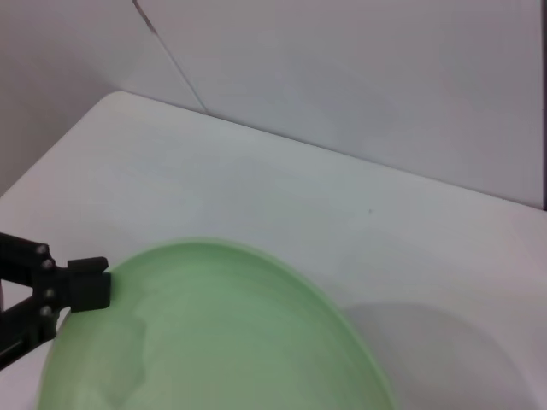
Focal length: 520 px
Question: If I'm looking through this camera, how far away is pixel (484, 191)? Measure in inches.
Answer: 16.7 inches

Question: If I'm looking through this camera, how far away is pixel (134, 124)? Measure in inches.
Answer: 27.0 inches

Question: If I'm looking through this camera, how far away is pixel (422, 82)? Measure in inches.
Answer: 14.4 inches

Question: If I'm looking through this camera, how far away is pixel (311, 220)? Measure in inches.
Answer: 18.6 inches

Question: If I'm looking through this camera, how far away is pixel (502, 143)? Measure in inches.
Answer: 14.5 inches

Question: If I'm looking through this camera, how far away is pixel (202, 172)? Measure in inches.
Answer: 22.5 inches

